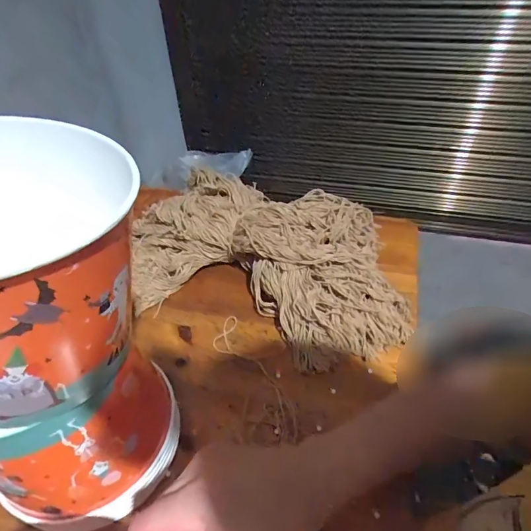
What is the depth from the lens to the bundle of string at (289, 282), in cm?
52.7
